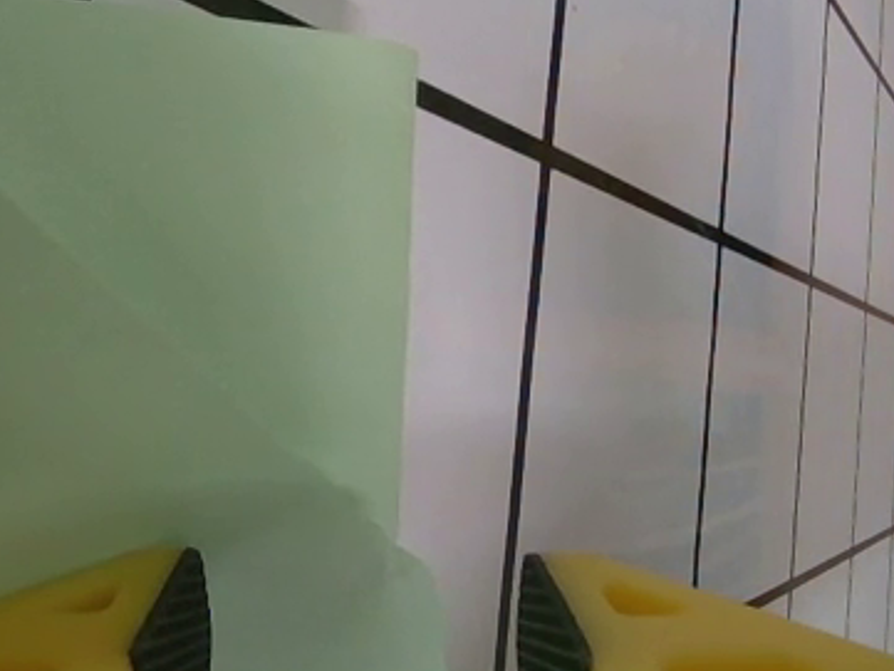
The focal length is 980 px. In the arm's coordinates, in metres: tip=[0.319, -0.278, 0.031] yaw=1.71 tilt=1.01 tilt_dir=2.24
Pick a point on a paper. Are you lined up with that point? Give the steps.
Paper: pixel (85, 243)
Going straight down, the gripper lands at: (212, 554)
Error right in the picture ≈ -0.016 m
Error up in the picture ≈ 0.035 m
Picture right, in the arm's axes = (cos(yaw), sin(yaw)) = (cos(1.71), sin(1.71)) = (-0.139, 0.990)
Picture up, in the arm's axes = (-sin(yaw), cos(yaw)) = (-0.990, -0.139)
Move = error right × picture right + error up × picture up = -0.016 × (-0.139, 0.990) + 0.035 × (-0.990, -0.139) = (-0.032, -0.021) m
Goal = tip + move = (0.319, -0.278) + (-0.032, -0.021) = (0.287, -0.299) m
Length of the move = √((-0.032)² + (-0.021)²) = 0.038 m
Lined up (within 0.02 m)? 0.038 ≥ 0.02, so no
